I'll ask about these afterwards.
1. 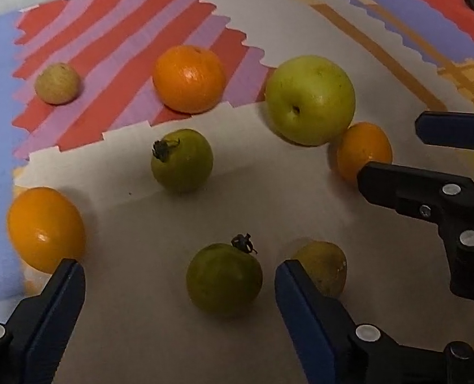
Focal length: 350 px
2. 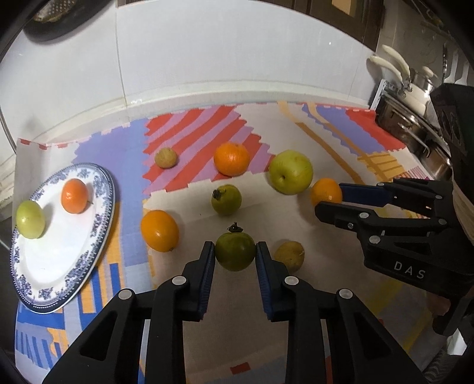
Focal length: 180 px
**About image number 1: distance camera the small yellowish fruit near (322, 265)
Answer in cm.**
12.9 cm

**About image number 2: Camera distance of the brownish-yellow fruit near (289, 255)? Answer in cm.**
13.4 cm

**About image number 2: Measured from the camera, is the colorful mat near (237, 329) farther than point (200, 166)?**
No

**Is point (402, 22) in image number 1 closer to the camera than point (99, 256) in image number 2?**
No

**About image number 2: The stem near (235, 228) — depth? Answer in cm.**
12.8 cm

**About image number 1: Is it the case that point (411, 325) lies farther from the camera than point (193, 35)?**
No

